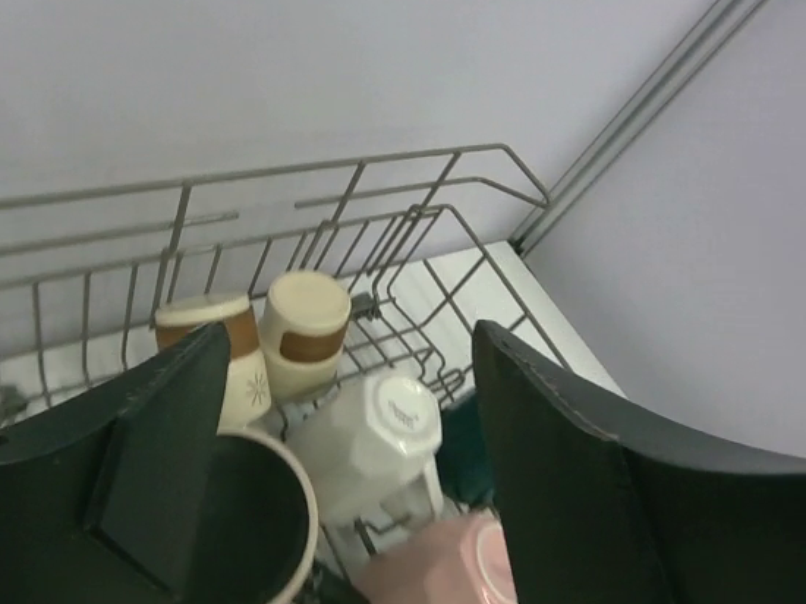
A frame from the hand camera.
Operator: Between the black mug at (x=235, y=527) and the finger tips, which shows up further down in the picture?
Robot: The black mug at (x=235, y=527).
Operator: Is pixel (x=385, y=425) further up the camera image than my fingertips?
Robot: No.
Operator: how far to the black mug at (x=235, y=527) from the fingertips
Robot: 20.0 cm.
